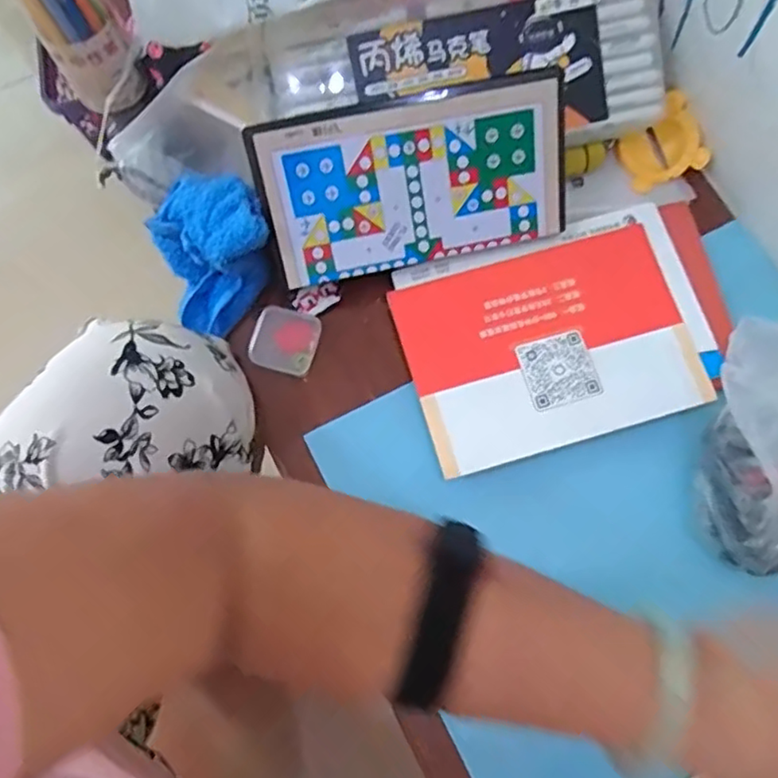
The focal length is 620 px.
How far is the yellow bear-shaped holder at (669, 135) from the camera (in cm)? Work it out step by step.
Edge pixels: (619, 162), (699, 124)
Physical size: about 6.9 cm
Size in pixels = sqrt((699 - 619)^2 + (162 - 124)^2) = 89 px
Distance = focal length * physical size / size in pixels = 620 * 6.9 / 89 = 48.1 cm
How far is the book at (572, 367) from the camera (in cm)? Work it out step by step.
Edge pixels: (415, 387), (678, 309)
Physical size: about 19.6 cm
Size in pixels = sqrt((678 - 415)^2 + (387 - 309)^2) = 274 px
Distance = focal length * physical size / size in pixels = 620 * 19.6 / 274 = 44.4 cm
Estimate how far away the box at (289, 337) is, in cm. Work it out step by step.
Edge pixels: (252, 331), (317, 350)
Physical size: about 4.9 cm
Size in pixels = sqrt((317 - 252)^2 + (350 - 331)^2) = 68 px
Distance = focal length * physical size / size in pixels = 620 * 4.9 / 68 = 44.7 cm
